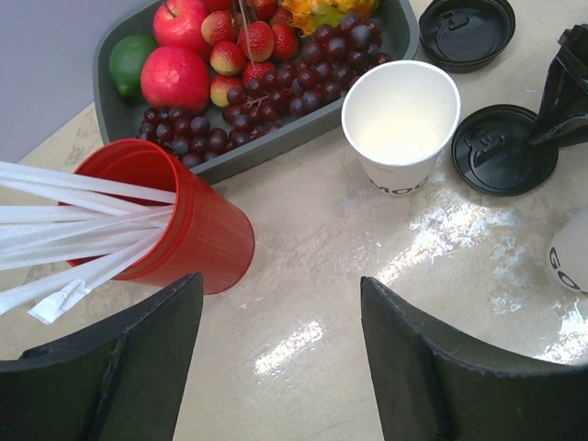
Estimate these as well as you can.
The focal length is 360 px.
**Question:** How far ahead of your fingertips is the black lid at pixel <464, 32>, counting only the way the gripper faces? Give it in inches. Roughly is fine.
**Answer:** 13in.

**Question:** How far should I advance the hand so its fingertips are level with the lidless white cup at pixel <401, 114>? Give it in inches. Roughly is fine.
**Answer:** 8in.

**Question:** sideways move needed to align with the white paper cup at pixel <568, 247>? Give it in inches. Roughly is fine.
**Answer:** Right 8in.

**Question:** How much more forward travel do the fingers need to be level with the white paper cup at pixel <568, 247>? Give it in inches. Roughly is fine.
**Answer:** 3in.

